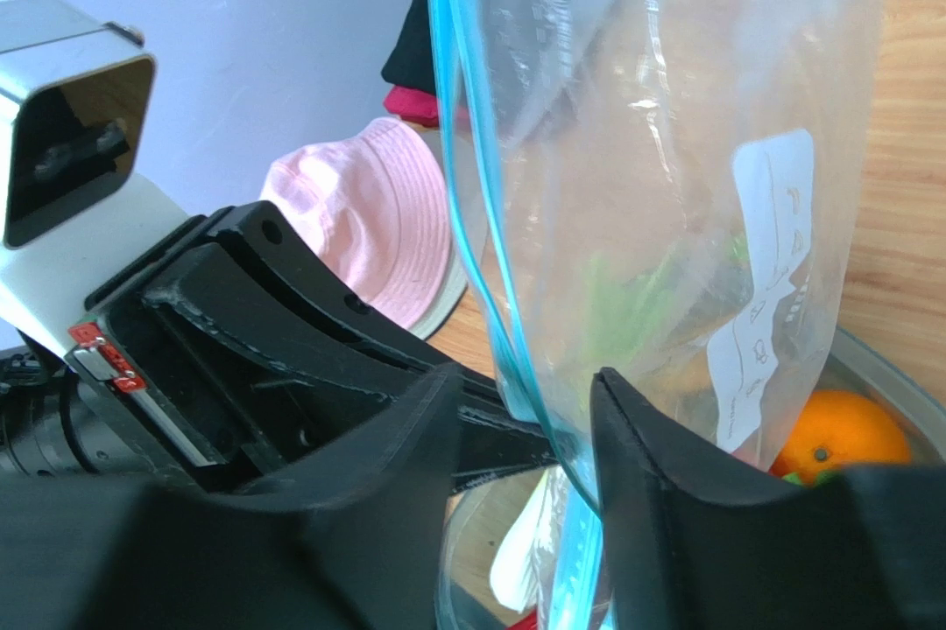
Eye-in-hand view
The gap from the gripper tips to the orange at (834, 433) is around 24 cm.
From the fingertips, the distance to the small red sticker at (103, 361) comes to 10 cm.
